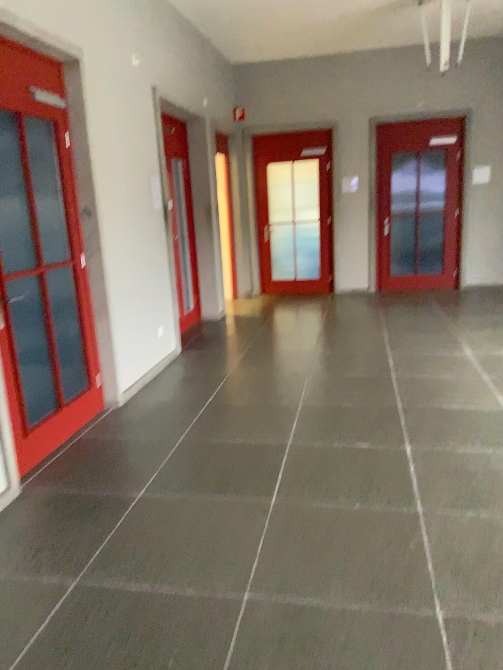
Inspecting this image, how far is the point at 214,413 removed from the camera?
12.8ft

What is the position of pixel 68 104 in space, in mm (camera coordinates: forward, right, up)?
(3520, -1156, 1415)

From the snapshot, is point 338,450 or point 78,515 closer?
point 78,515

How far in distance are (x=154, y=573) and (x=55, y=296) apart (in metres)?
2.10

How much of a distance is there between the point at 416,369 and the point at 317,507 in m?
2.38

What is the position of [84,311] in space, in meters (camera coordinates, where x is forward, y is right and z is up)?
(3.81, -1.14, 0.11)

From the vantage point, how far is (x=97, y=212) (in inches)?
151

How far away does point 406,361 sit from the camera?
4.92 metres

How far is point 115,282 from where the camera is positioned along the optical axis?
4.19m

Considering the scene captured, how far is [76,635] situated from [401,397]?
2.80 metres

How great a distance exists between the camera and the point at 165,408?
4.09m

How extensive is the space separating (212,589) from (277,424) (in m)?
1.64

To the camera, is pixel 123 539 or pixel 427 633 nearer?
pixel 427 633

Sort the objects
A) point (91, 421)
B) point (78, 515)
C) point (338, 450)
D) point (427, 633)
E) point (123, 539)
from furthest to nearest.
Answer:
point (91, 421) → point (338, 450) → point (78, 515) → point (123, 539) → point (427, 633)

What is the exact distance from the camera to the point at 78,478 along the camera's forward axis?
3041mm

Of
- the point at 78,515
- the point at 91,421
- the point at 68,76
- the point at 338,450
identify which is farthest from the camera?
the point at 91,421

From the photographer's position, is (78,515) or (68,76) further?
(68,76)

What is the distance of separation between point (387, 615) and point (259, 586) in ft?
1.57

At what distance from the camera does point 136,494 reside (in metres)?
2.84

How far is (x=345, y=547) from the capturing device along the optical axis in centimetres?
233

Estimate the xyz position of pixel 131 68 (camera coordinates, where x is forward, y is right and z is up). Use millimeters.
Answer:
(4496, -967, 2105)

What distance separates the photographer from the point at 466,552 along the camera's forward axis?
7.42 ft

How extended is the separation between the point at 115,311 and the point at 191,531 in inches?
83.1
